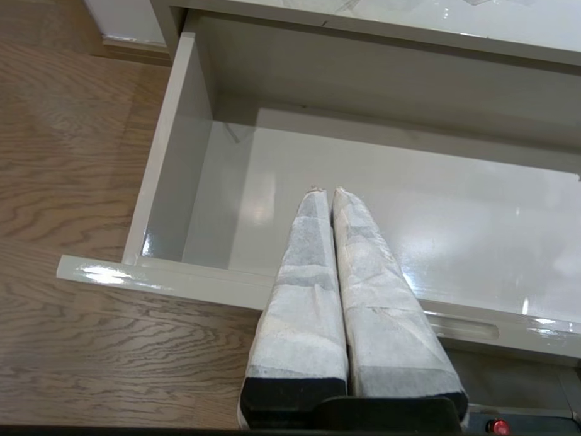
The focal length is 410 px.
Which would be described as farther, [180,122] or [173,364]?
[173,364]

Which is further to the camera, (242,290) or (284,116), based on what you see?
(284,116)

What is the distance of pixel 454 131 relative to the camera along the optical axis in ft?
1.884

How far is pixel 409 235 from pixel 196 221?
27.9 centimetres

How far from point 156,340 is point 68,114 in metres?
0.597

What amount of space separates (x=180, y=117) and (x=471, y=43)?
0.980ft

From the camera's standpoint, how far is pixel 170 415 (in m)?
0.813

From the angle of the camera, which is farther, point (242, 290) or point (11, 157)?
point (11, 157)

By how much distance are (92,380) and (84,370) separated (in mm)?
28

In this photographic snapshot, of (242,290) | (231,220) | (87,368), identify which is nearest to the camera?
(242,290)

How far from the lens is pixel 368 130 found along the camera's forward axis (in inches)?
22.87

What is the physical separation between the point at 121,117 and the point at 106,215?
0.829ft

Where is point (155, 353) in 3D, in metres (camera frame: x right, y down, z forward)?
(-0.282, 0.281, 0.849)

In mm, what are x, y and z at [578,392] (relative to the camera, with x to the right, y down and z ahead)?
(438, 265, 611)

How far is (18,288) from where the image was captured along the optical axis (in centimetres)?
88.4

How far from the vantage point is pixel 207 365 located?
84.3 centimetres

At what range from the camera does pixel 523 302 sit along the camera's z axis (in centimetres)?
51.9

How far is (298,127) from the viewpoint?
1.904ft

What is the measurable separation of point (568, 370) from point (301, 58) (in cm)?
59.9

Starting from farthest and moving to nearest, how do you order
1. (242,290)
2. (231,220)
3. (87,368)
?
(87,368)
(231,220)
(242,290)

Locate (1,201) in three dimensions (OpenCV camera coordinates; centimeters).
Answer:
(-66.5, -3.7, 94.2)

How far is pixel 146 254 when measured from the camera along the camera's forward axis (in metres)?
0.393

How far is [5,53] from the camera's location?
1062 mm
